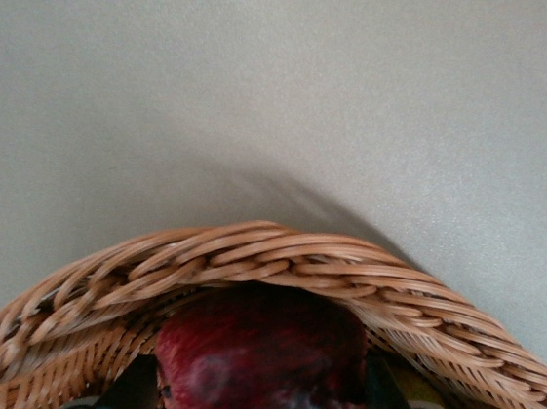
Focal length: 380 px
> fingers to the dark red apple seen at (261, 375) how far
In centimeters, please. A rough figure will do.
~4 cm
